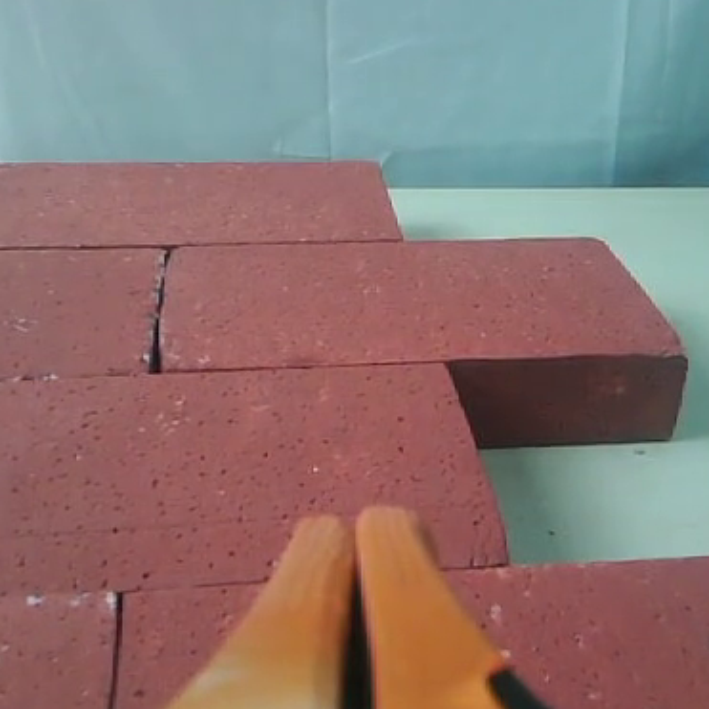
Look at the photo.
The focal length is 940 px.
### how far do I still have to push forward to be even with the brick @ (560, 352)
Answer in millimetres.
283 millimetres

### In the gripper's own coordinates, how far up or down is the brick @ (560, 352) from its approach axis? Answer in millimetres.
80 millimetres down

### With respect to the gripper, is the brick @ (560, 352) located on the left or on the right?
Right

